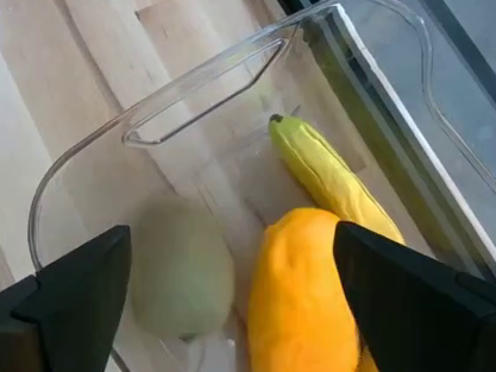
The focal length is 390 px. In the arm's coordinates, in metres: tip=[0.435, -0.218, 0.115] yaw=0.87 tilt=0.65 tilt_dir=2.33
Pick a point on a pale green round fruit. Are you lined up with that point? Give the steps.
Pale green round fruit: pixel (184, 279)
Going straight down, the gripper lands at: (205, 268)
Error right in the picture ≈ -0.011 m
Error up in the picture ≈ -0.007 m
Picture right, in the arm's axes = (cos(yaw), sin(yaw)) = (cos(0.87), sin(0.87)) = (0.645, 0.764)
Picture up, in the arm's axes = (-sin(yaw), cos(yaw)) = (-0.764, 0.645)
Move = error right × picture right + error up × picture up = -0.011 × (0.645, 0.764) + (-0.007) × (-0.764, 0.645) = (-0.002, -0.013) m
Goal = tip + move = (0.435, -0.218) + (-0.002, -0.013) = (0.433, -0.231) m
Length of the move = √((-0.002)² + (-0.013)²) = 0.013 m
Lined up (within 0.02 m)? 0.013 < 0.02, so yes
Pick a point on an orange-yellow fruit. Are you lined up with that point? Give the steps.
Orange-yellow fruit: pixel (302, 289)
Going straight down, the gripper lands at: (205, 268)
Error right in the picture ≈ 0.042 m
Error up in the picture ≈ -0.012 m
Picture right, in the arm's axes = (cos(yaw), sin(yaw)) = (cos(0.87), sin(0.87)) = (0.645, 0.764)
Picture up, in the arm's axes = (-sin(yaw), cos(yaw)) = (-0.764, 0.645)
Move = error right × picture right + error up × picture up = 0.042 × (0.645, 0.764) + (-0.012) × (-0.764, 0.645) = (0.036, 0.024) m
Goal = tip + move = (0.435, -0.218) + (0.036, 0.024) = (0.471, -0.194) m
Length of the move = √(0.036² + 0.024²) = 0.043 m
Lined up (within 0.02 m)? 0.043 ≥ 0.02, so no
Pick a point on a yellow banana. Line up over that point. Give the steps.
Yellow banana: pixel (326, 170)
Going straight down, the gripper lands at: (205, 268)
Error right in the picture ≈ 0.062 m
Error up in the picture ≈ 0.050 m
Picture right, in the arm's axes = (cos(yaw), sin(yaw)) = (cos(0.87), sin(0.87)) = (0.645, 0.764)
Picture up, in the arm's axes = (-sin(yaw), cos(yaw)) = (-0.764, 0.645)
Move = error right × picture right + error up × picture up = 0.062 × (0.645, 0.764) + 0.050 × (-0.764, 0.645) = (0.002, 0.080) m
Goal = tip + move = (0.435, -0.218) + (0.002, 0.080) = (0.437, -0.138) m
Length of the move = √(0.002² + 0.080²) = 0.080 m
Lined up before the move (within 0.02 m)? 0.080 ≥ 0.02, so no
